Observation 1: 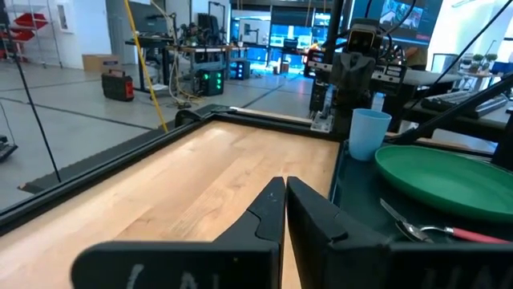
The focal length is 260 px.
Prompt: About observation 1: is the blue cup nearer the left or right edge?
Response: right

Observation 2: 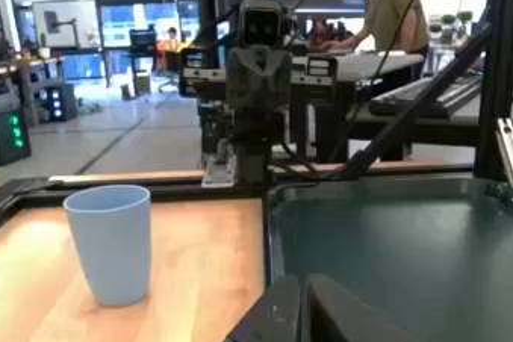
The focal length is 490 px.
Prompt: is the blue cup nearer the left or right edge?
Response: left

